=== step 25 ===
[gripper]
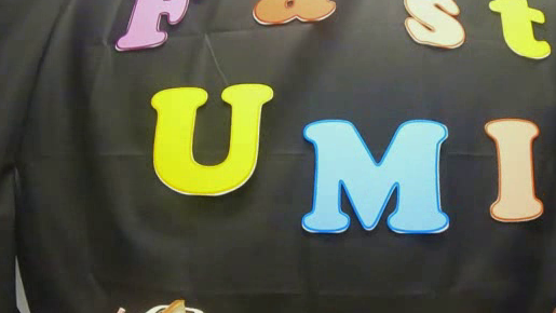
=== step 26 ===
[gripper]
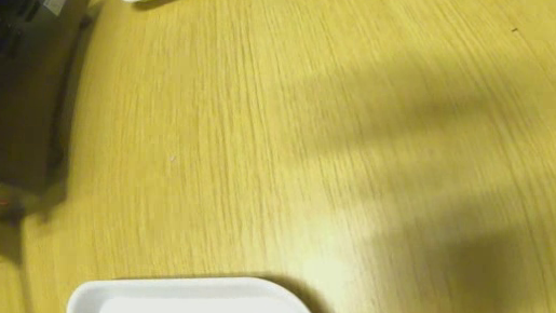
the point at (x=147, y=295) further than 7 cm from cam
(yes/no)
Yes.
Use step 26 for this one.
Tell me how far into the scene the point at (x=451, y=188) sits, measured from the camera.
It's about 14.1 cm away.
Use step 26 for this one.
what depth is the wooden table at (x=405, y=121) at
Around 16.2 cm.
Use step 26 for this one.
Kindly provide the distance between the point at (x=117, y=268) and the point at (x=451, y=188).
Best guess: 18.8 cm.
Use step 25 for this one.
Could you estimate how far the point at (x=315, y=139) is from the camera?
About 82.0 cm.
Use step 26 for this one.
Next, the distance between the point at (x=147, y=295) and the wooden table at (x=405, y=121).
Around 16.8 cm, point to point.
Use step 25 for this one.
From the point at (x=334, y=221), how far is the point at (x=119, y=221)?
It's about 56.0 cm.
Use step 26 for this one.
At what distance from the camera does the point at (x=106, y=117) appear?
Maybe 23.8 cm.
